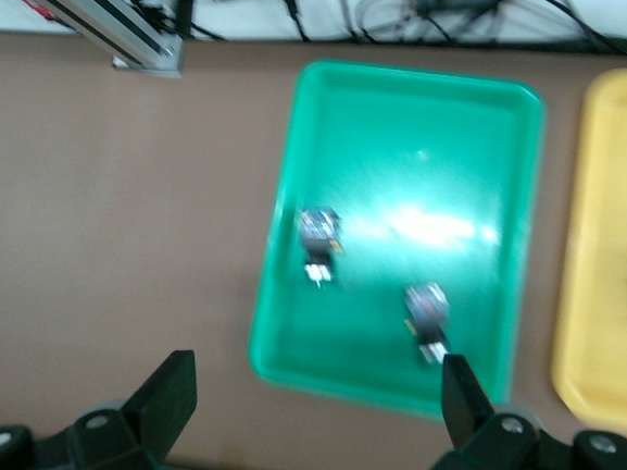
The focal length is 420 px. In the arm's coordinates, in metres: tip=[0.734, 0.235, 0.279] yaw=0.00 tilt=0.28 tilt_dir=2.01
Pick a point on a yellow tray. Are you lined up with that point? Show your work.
Yellow tray: at (619, 165)
Spot straight below the gripper: (370, 302)
Offset right in the image ≈ 0.255 m
Offset up in the image ≈ 0.133 m
Image right, in the arm's axes = (cos(yaw), sin(yaw)) = (cos(0.00), sin(0.00)) = (1.000, 0.000)
Image up, in the arm's axes = (-sin(yaw), cos(yaw)) = (0.000, 1.000)
Move = offset right × image right + offset up × image up = 0.255 × (1.000, 0.000) + 0.133 × (0.000, 1.000) = (0.255, 0.133) m
Goal = tip + move = (0.734, 0.235) + (0.255, 0.133) = (0.989, 0.368) m
Distance to move = √(0.255² + 0.133²) = 0.288 m
Lined up (within 0.02 m)? 0.288 ≥ 0.02, so no
